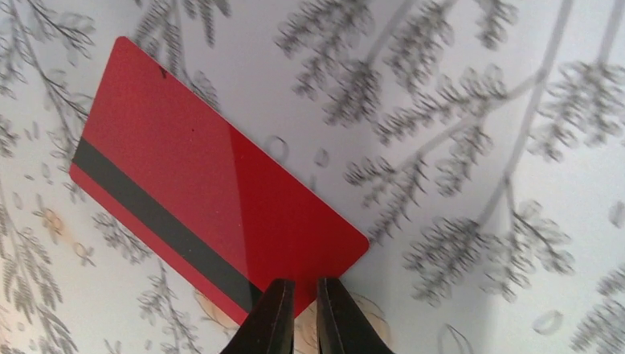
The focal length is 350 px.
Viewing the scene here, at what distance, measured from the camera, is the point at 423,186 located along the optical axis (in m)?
0.079

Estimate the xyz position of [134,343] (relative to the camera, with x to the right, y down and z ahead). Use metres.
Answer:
(-0.069, 0.064, 0.131)

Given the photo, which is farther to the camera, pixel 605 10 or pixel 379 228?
pixel 379 228

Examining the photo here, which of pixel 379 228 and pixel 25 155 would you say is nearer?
pixel 379 228

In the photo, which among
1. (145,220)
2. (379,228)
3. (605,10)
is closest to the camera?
(605,10)

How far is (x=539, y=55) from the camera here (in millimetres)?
64

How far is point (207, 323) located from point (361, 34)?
0.330 ft

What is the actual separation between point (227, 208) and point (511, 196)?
0.069m

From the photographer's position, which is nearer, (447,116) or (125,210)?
(447,116)

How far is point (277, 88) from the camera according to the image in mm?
81

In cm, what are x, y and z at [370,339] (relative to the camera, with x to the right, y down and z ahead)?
(1.0, 2.8, 6.1)

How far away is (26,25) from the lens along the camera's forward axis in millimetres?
97

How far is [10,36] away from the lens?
0.100 m

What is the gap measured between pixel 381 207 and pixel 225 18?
2.26 inches

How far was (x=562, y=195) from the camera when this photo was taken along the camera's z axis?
7.1cm

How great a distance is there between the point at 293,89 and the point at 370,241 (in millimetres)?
42

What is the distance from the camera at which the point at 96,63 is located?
94 millimetres

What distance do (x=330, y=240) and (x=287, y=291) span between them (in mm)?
17

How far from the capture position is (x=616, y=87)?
0.206 feet

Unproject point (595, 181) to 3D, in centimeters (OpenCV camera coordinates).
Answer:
(5.6, 0.1, 6.9)

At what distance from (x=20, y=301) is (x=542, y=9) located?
206mm

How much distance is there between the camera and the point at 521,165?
0.071 m

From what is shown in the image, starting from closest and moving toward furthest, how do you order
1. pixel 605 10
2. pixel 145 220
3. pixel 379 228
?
pixel 605 10, pixel 379 228, pixel 145 220
